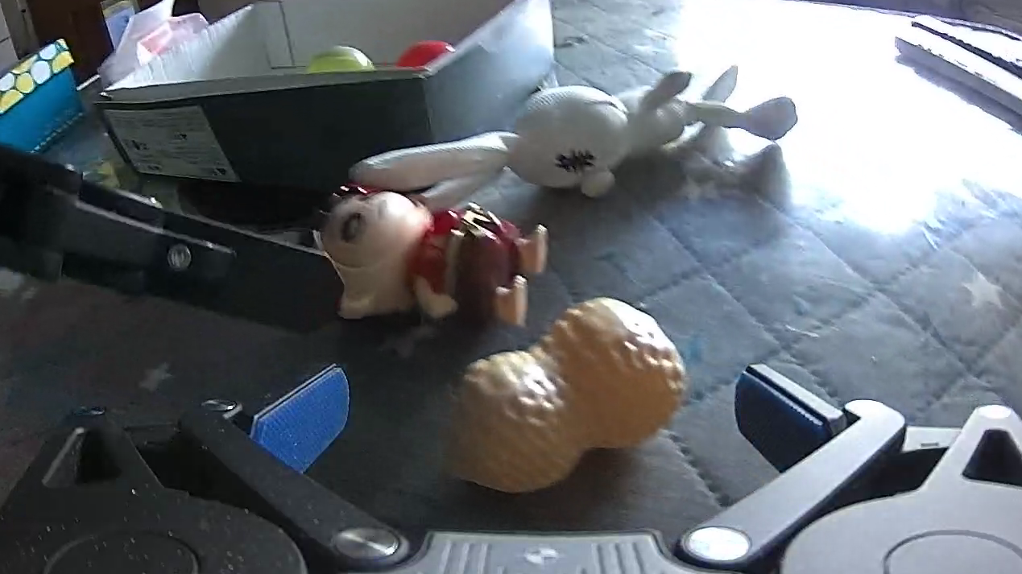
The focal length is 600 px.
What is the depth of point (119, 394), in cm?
21.1
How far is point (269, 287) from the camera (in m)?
0.122
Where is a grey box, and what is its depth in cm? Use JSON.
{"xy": [347, 106], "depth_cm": 27.8}
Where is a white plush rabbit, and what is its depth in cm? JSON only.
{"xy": [589, 142], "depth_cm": 27.5}
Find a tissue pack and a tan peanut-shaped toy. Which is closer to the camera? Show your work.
Tissue pack: pixel (158, 30), depth ≈ 53.7 cm
Tan peanut-shaped toy: pixel (571, 396), depth ≈ 16.1 cm
Compare the depths: 16.1 < 53.7
Answer: tan peanut-shaped toy
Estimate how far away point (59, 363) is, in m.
0.228
